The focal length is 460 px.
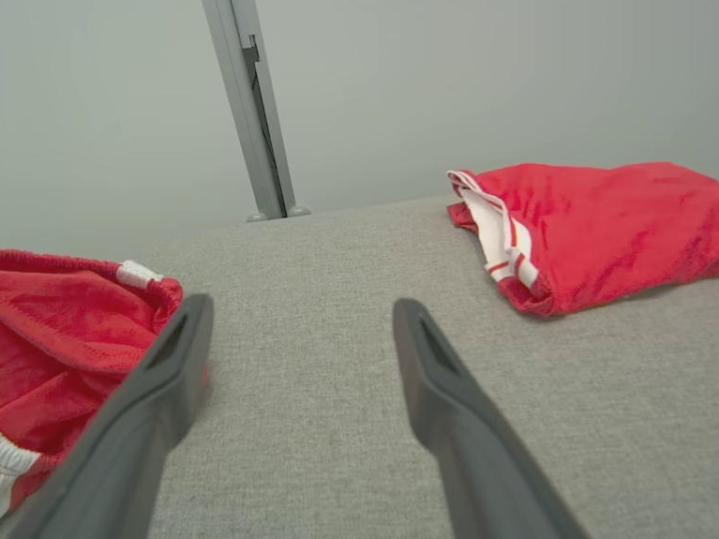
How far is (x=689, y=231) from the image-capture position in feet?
0.980

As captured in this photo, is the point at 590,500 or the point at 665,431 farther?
the point at 665,431

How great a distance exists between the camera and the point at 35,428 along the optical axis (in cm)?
19.7

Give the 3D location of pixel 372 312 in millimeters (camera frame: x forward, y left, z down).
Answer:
(294, -8, 27)

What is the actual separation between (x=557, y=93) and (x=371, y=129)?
0.834 feet

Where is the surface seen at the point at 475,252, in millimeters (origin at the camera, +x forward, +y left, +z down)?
(342, -83, -12)

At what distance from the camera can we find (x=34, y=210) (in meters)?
0.722

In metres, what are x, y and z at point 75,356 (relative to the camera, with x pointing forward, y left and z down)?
(0.206, 0.137, 0.042)

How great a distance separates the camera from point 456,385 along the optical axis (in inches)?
3.29

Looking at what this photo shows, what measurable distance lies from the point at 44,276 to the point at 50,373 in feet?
0.176

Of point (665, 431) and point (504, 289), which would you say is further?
point (504, 289)

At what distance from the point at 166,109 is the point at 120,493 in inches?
27.16

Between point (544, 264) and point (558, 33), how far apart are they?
476mm

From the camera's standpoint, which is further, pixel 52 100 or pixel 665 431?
pixel 52 100

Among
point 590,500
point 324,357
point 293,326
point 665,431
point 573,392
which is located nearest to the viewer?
point 590,500

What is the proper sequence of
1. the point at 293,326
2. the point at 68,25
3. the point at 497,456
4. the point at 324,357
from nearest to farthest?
the point at 497,456, the point at 324,357, the point at 293,326, the point at 68,25

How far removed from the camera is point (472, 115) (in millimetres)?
673

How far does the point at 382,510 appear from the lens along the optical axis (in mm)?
189

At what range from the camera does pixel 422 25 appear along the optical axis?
609mm

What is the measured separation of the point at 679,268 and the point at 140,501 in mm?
314

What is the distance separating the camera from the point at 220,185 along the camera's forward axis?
0.711m

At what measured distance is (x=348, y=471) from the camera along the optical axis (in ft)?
0.670

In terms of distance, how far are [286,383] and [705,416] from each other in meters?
0.197
